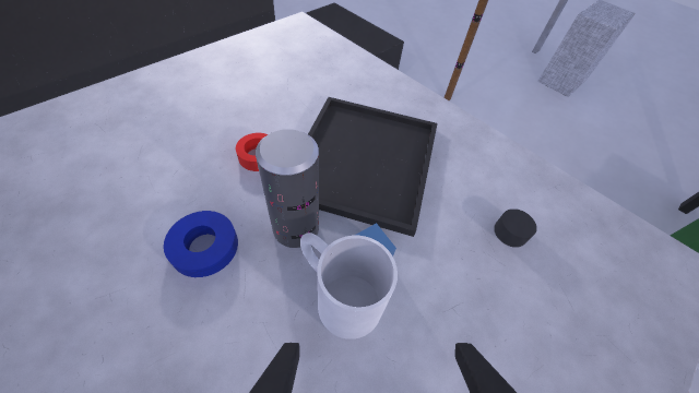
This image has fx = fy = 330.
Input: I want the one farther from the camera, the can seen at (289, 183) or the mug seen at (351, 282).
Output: The mug.
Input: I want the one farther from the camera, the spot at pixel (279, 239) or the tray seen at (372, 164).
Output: The tray seen at (372, 164).
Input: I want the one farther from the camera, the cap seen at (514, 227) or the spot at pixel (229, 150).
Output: The spot at pixel (229, 150).
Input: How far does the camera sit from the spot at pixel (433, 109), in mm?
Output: 536 mm.
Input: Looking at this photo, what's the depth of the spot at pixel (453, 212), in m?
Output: 0.416 m.
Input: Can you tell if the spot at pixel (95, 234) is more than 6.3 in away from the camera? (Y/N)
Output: Y.
